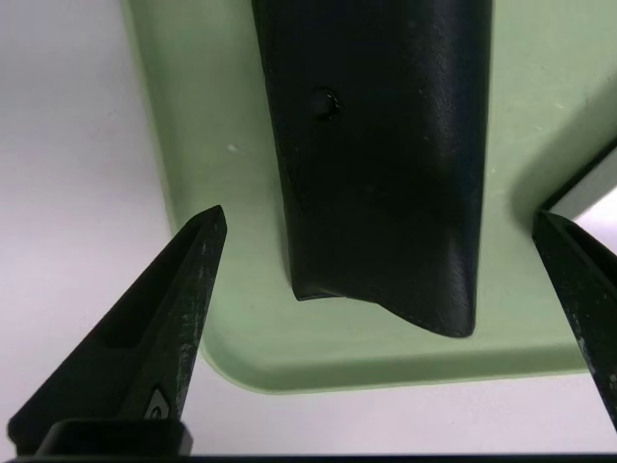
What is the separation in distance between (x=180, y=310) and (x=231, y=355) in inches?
4.45

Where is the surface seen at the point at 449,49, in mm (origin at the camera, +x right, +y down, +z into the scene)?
(38, -49, 108)

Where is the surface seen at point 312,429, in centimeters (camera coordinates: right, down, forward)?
(0.2, 10.4, 21.6)

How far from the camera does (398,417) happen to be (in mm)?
213

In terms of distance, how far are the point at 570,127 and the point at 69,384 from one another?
17.4 cm

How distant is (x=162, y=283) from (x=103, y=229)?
0.098 metres

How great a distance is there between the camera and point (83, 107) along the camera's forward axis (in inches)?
6.13

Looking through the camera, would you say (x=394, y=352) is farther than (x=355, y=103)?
Yes

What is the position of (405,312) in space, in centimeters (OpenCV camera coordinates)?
(3.5, 2.8, 14.4)

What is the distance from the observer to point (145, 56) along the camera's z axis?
14.8 centimetres

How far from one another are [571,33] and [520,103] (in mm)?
28

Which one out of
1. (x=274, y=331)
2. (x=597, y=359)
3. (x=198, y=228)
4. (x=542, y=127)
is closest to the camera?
(x=597, y=359)

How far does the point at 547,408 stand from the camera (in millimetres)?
210

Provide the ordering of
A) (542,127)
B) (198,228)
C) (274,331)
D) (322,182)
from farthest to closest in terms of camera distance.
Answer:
(274,331), (542,127), (322,182), (198,228)

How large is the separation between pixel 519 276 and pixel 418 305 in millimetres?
67

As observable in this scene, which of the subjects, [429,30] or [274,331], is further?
[274,331]

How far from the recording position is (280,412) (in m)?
0.212

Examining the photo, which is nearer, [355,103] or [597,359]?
[597,359]

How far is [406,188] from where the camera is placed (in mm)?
125

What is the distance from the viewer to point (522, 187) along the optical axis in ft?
0.528

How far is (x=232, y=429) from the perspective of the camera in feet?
0.711

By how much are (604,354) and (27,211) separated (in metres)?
0.198

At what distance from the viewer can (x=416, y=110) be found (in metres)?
0.115
